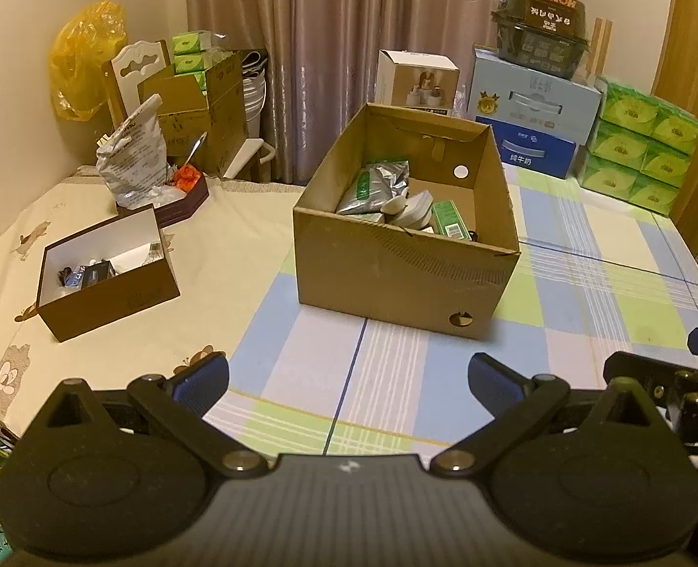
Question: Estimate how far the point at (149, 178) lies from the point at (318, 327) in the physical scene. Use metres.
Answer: 0.894 m

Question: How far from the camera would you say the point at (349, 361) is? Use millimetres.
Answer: 365 mm

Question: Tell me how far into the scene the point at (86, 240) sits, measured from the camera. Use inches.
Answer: 30.2 in

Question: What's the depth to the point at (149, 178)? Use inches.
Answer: 38.1 in

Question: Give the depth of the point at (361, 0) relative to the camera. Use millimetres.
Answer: 1251 mm

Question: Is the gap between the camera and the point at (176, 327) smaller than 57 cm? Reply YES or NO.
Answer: NO

